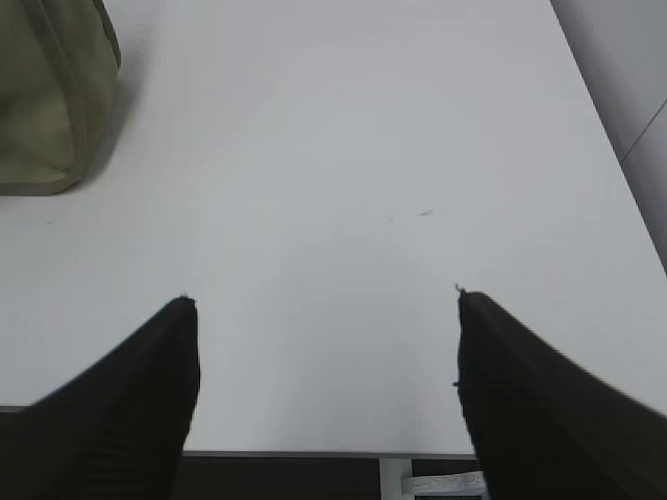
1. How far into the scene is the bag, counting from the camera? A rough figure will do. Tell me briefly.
About 38 centimeters.
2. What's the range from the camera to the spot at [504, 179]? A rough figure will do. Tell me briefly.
45 centimeters from the camera.
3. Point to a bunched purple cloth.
This image doesn't seem to have a bunched purple cloth in it.
